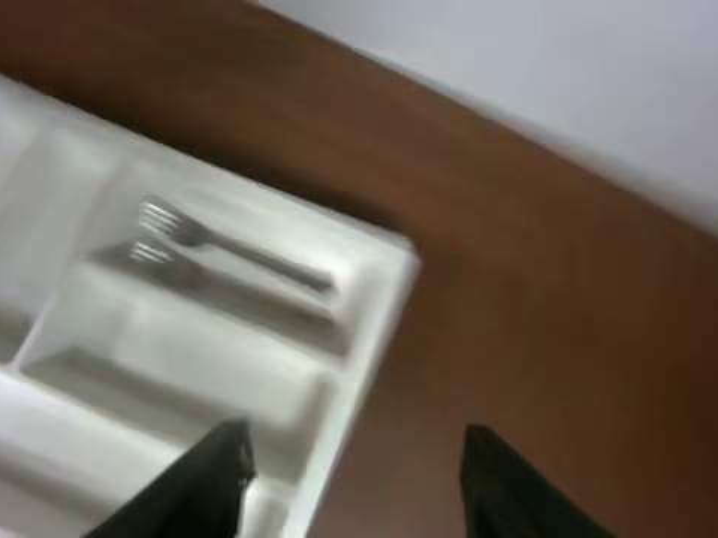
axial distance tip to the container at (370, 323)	10.9 in
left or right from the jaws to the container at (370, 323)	right
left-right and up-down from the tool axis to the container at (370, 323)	0.6 in to the right, 5.5 in down
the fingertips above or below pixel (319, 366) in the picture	below
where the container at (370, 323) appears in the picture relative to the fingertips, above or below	above
